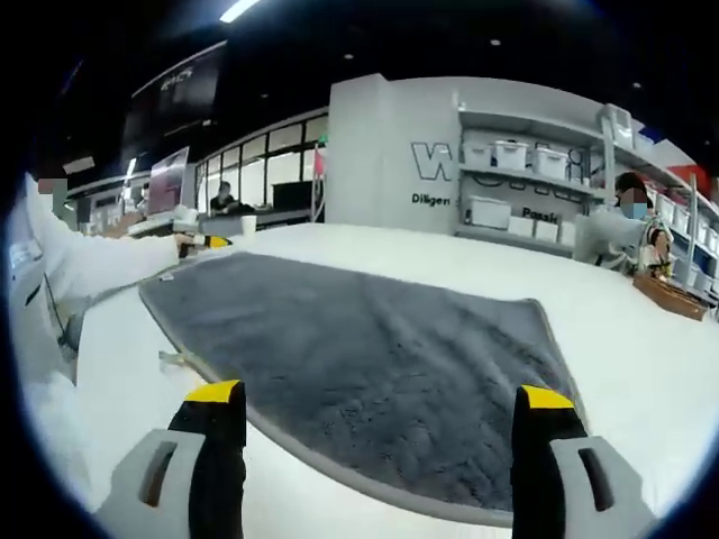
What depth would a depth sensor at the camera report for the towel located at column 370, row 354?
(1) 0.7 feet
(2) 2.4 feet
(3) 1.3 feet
(1) 0.7 feet
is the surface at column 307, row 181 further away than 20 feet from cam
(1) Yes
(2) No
(2) No
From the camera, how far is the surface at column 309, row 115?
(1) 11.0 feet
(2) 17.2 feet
(1) 11.0 feet
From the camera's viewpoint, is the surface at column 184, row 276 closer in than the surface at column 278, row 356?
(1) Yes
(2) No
(2) No
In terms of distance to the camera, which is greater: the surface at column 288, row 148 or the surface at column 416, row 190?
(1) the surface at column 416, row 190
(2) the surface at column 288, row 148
(2) the surface at column 288, row 148
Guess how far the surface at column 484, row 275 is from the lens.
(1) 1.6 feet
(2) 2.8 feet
(1) 1.6 feet
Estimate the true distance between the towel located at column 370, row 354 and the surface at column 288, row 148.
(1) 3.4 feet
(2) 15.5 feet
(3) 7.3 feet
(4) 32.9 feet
(2) 15.5 feet
